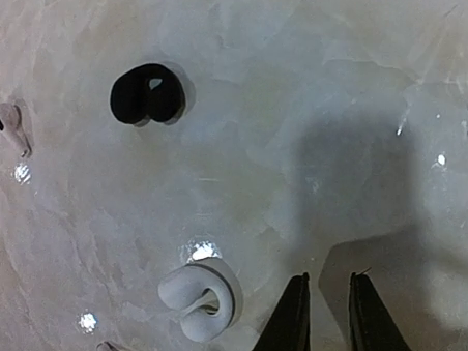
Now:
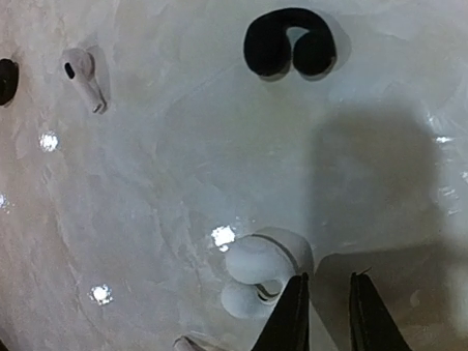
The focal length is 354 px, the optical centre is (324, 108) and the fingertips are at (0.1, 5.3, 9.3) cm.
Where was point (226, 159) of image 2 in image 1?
[116, 193]
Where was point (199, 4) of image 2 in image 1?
[89, 61]
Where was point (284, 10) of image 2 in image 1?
[141, 67]
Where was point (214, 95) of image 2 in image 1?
[103, 140]
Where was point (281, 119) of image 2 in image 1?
[148, 158]
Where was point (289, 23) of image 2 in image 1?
[149, 76]
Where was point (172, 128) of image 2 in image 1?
[77, 168]
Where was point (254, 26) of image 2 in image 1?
[117, 83]
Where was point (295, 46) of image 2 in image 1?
[149, 97]
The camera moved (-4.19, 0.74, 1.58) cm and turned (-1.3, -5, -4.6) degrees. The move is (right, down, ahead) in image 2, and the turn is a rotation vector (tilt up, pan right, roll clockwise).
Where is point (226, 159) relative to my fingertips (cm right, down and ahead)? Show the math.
Same point in image 1: (116, 193)
Lens distortion: too large to triangulate
Depth ≈ 11.0 cm
Right of the camera ≈ -3.2 cm
Down from the camera ≈ 1.7 cm
Offset = (right, down, depth) − fingertips = (-3.2, 1.7, 11.0) − (0.1, 5.3, 9.3) = (-3.3, -3.6, 1.7) cm
Between the fingers? no
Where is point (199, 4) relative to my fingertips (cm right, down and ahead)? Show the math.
Same point in image 1: (89, 61)
Lens distortion: too large to triangulate
Depth ≈ 12.1 cm
Right of the camera ≈ -4.6 cm
Down from the camera ≈ -3.8 cm
Offset = (right, down, depth) − fingertips = (-4.6, -3.8, 12.1) − (0.1, 5.3, 9.3) = (-4.7, -9.1, 2.8) cm
Between the fingers? no
